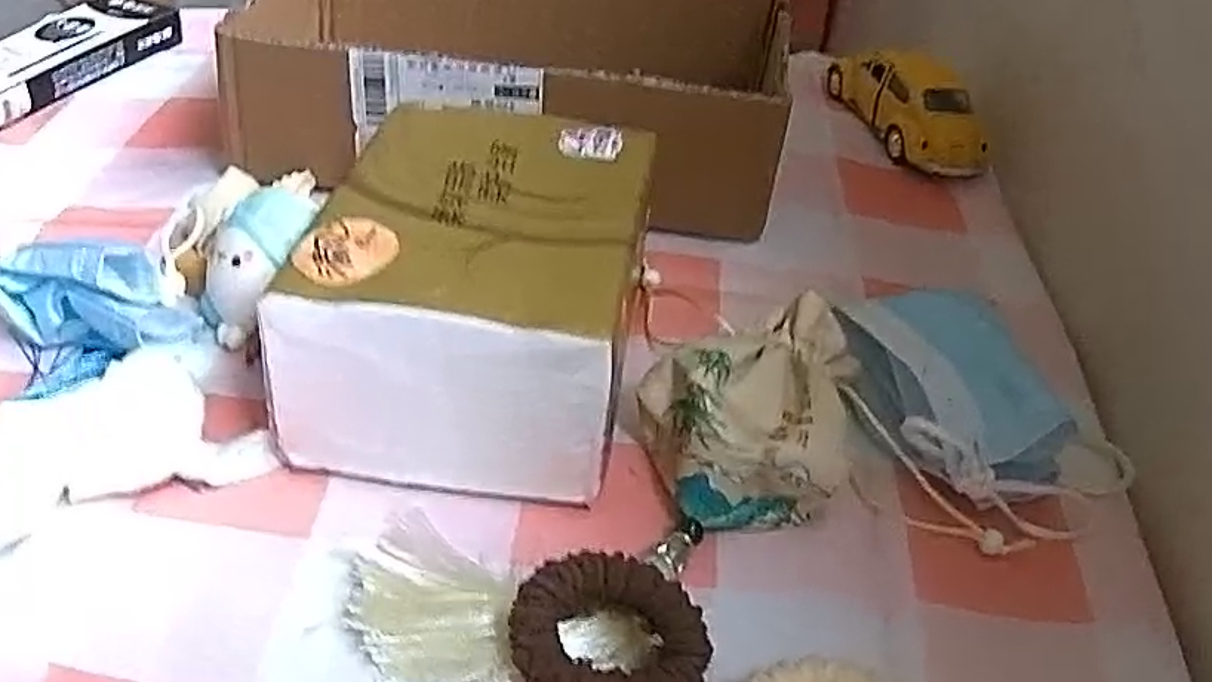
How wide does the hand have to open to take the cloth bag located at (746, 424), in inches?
It's about 2.3in across.
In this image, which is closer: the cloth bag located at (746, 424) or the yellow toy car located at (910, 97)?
Closer: the cloth bag
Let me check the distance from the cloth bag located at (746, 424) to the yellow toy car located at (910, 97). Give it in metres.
Roughly 0.276m in a straight line.
